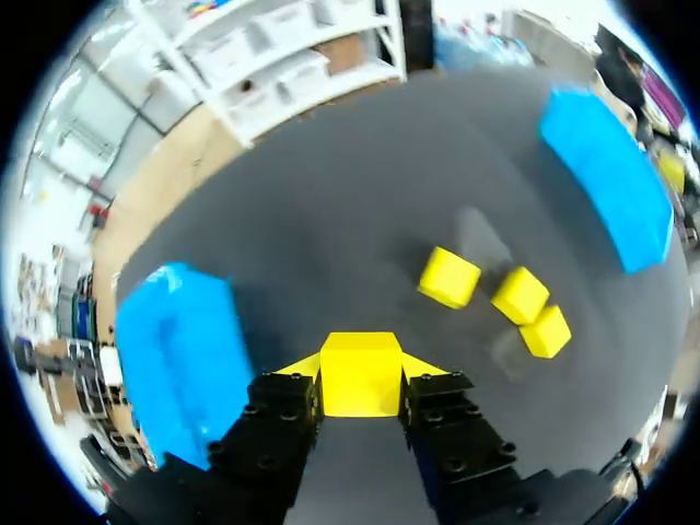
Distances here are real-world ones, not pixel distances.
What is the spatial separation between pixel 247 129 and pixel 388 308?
141.5 centimetres

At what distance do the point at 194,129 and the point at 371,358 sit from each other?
255.9 centimetres

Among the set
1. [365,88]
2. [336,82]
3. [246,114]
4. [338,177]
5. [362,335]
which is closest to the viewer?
[362,335]

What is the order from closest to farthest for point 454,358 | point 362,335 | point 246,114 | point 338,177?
1. point 362,335
2. point 454,358
3. point 338,177
4. point 246,114

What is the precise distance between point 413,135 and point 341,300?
0.625 feet

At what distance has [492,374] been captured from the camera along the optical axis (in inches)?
6.12

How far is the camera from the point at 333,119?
24.2 centimetres

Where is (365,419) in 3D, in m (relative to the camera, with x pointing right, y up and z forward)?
(0.004, -0.127, 0.162)

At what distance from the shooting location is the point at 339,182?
217 millimetres

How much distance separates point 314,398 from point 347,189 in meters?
0.18

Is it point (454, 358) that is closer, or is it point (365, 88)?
point (454, 358)

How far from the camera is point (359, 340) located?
0.11m

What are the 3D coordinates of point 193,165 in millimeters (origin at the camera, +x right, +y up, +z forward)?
(-1316, 798, 1324)

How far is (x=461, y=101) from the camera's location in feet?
0.74

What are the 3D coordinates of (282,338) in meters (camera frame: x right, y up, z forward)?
(-0.069, -0.063, 0.189)

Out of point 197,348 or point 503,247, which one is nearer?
point 197,348

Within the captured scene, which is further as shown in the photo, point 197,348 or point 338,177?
point 338,177

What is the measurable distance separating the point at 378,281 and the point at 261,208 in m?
0.15

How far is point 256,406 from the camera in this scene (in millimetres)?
69

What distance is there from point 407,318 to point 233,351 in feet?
0.50

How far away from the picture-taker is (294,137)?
0.24m

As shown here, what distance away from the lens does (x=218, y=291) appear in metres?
0.18

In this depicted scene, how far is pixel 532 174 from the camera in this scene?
18.8 centimetres
